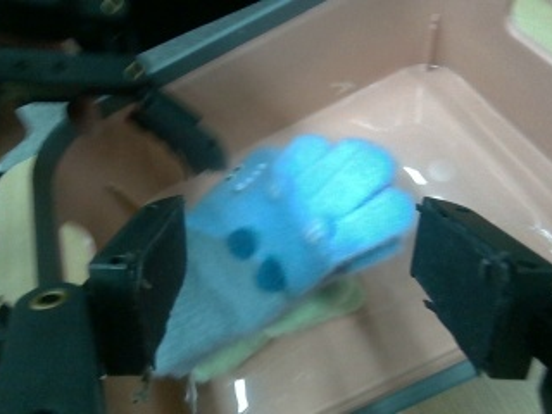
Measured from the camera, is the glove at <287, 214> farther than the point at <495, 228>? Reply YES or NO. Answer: YES
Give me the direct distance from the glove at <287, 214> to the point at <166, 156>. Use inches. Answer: They're about 4.8in apart.
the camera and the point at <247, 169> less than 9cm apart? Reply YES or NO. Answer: NO
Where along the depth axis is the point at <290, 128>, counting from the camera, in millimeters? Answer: I'd say 269mm.
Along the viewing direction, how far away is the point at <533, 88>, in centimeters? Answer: 20.4cm.
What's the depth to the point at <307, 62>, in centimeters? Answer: Estimated at 23.6cm.
